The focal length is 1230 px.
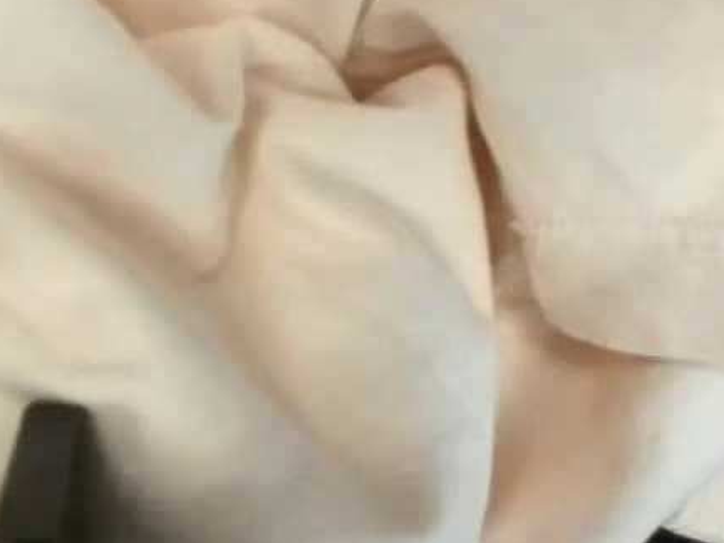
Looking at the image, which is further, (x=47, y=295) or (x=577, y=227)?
(x=577, y=227)

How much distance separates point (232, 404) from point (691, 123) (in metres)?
0.08

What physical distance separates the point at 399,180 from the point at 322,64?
2.1cm

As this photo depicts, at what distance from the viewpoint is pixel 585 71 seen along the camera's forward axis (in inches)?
7.09

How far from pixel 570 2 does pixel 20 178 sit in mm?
81

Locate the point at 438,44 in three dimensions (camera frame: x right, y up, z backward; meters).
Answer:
(0.011, 0.034, -0.185)

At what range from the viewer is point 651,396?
193 mm

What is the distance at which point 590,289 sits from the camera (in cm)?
18.7

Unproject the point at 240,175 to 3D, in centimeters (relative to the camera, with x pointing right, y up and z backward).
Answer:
(-1.7, 1.3, -16.9)

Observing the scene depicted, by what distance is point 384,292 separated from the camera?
16.9cm

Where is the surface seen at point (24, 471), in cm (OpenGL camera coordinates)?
(-3.8, -2.2, -13.3)

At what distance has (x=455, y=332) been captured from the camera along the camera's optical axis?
173mm

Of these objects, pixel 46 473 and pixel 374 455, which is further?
pixel 374 455

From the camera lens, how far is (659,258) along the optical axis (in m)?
0.18

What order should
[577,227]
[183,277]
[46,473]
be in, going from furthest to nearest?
[577,227] > [183,277] > [46,473]

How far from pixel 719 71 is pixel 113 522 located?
0.10 metres

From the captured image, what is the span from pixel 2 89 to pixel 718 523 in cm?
13.8

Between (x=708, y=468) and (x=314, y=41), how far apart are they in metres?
0.09

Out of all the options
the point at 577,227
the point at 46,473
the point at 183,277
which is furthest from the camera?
the point at 577,227

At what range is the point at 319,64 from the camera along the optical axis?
0.18 meters

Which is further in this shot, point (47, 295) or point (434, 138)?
point (434, 138)

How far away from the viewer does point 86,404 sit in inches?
5.92

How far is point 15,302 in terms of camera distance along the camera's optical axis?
15.0 cm
